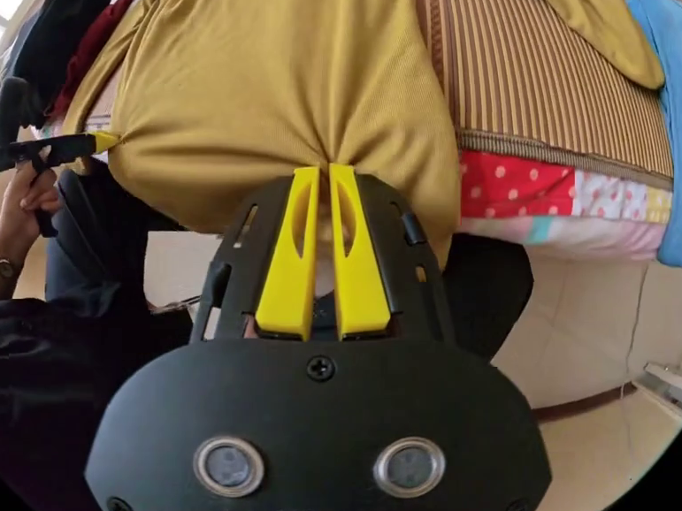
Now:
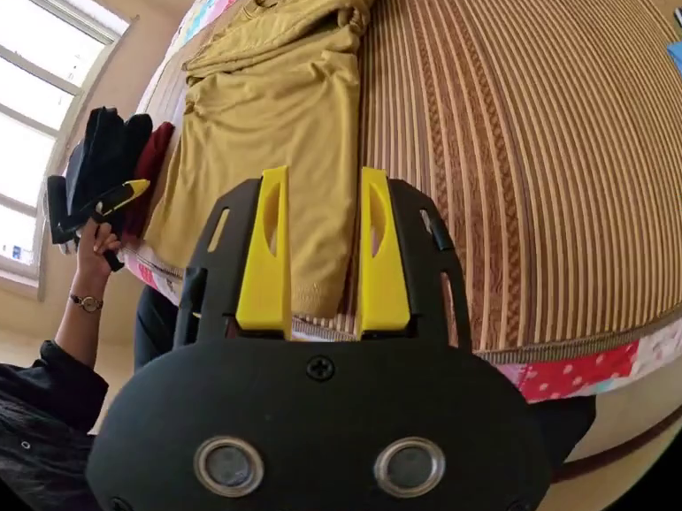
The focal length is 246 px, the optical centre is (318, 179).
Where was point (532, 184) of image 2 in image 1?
[454, 15]
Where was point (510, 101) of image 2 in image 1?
out of view
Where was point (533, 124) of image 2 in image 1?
out of view
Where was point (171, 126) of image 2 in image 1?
out of view
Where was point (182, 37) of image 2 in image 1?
out of view
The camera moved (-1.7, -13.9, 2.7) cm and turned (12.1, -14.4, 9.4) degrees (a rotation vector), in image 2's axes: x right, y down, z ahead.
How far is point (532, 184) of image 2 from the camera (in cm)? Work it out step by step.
Same point in image 1: (454, 15)
Lens distortion: too large to triangulate
Depth by eye: about 14.7 cm
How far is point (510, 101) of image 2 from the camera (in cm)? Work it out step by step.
Same point in image 1: out of view, so can't triangulate
Depth by eye: about 17.4 cm
